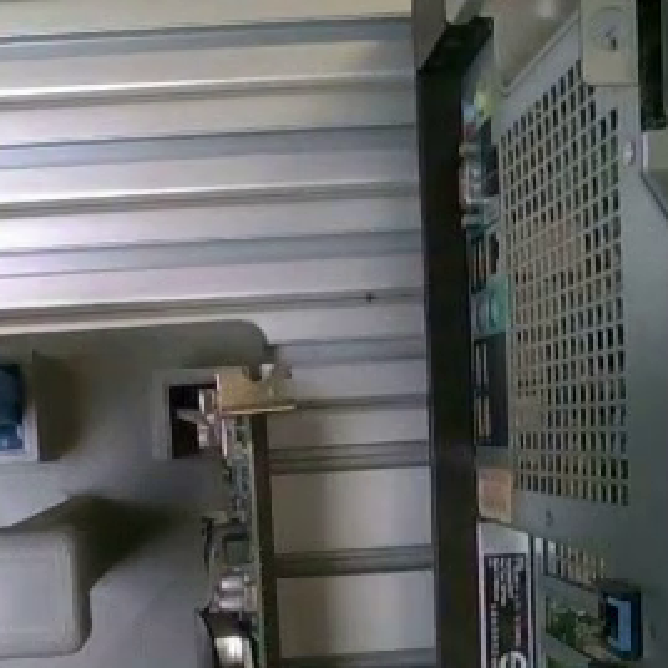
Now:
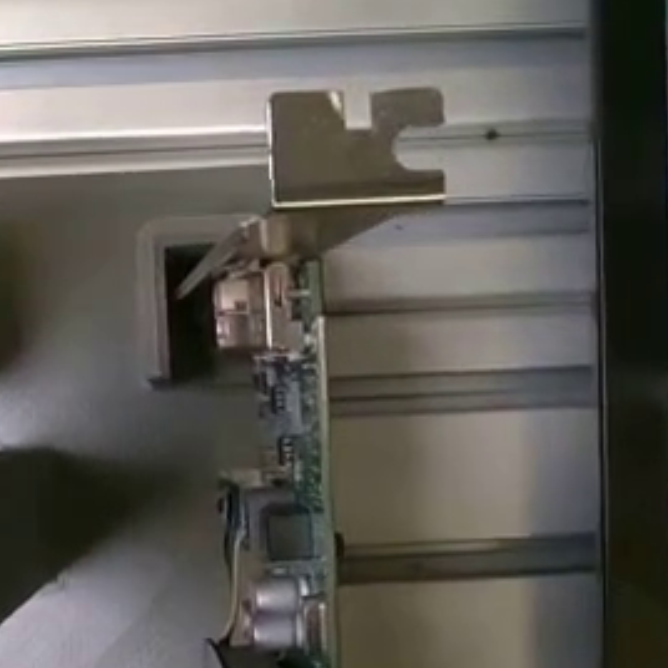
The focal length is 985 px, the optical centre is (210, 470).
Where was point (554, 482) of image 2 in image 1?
[411, 512]
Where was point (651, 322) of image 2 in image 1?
[461, 418]
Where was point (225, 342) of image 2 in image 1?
[203, 444]
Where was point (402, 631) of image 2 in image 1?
[318, 606]
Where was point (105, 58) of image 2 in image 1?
[129, 252]
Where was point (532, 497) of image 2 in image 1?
[396, 521]
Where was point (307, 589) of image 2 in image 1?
[248, 579]
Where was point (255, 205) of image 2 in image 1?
[223, 345]
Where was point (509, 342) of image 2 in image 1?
[382, 426]
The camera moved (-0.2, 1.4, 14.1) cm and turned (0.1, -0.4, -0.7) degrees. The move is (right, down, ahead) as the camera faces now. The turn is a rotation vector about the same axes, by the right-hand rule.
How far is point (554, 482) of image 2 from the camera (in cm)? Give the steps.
In image 1: (411, 512)
Lens distortion: small
With the camera's turn undone = (411, 512) rotated by (-0.1, 0.4, 0.7) degrees = (418, 516)
Disparity in x = 418 - 554 = -136 px
Pixels from centre = 418 - 210 = 208 px
Depth = (focal length × move right - pixels from centre × move ahead) / disparity = (985 × (-0.2) - 208 × 14.1) / (-136) = (-197 - 2932.8) / (-136) = -3129.8 / (-136) = 23.0 cm
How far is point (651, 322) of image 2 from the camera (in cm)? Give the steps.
In image 1: (461, 418)
Lens distortion: small
With the camera's turn undone = (461, 418) rotated by (-0.1, 0.4, 0.7) degrees = (469, 423)
Disparity in x = 469 - 651 = -182 px
Pixels from centre = 469 - 210 = 259 px
Depth = (focal length × move right - pixels from centre × move ahead) / disparity = (985 × (-0.2) - 259 × 14.1) / (-182) = (-197 - 3651.9) / (-182) = -3848.9 / (-182) = 21.1 cm
